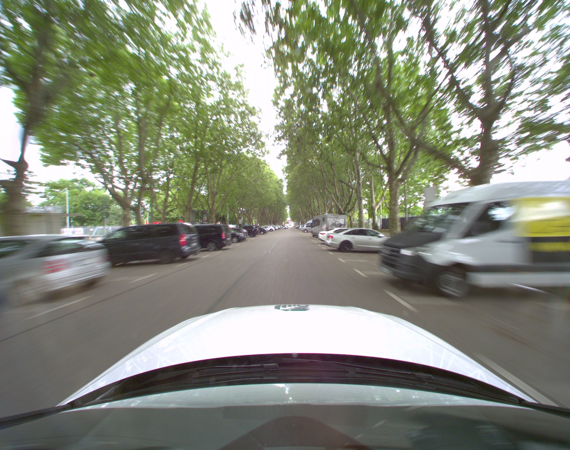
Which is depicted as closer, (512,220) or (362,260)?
(512,220)

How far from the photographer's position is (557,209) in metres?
4.61

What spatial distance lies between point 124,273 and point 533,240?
40.2 ft

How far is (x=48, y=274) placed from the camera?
4883mm

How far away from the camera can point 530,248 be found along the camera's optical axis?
178 inches

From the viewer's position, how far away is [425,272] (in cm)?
457

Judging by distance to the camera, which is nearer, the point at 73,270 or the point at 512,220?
the point at 512,220

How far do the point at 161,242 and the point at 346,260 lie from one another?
839 centimetres

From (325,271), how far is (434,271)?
317cm

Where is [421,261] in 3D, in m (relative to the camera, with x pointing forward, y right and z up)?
(4.59, 2.84, -0.80)

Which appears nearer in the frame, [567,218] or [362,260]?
[567,218]

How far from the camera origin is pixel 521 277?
4595 millimetres

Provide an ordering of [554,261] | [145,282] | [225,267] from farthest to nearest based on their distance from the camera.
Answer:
[225,267]
[145,282]
[554,261]

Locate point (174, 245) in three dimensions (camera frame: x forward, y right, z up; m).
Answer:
(9.29, -4.98, -0.92)

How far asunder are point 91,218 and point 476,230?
268ft

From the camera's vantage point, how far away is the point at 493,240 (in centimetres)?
457

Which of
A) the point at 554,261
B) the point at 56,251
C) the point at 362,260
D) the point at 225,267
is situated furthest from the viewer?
the point at 362,260

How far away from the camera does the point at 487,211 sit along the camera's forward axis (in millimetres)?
5155

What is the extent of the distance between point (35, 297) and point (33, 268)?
2.10 feet

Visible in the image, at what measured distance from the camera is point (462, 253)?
4.59 meters

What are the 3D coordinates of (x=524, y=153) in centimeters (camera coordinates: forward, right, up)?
(1593, 1759, 515)

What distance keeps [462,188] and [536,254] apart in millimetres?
2010

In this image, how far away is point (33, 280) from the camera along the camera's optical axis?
15.8ft
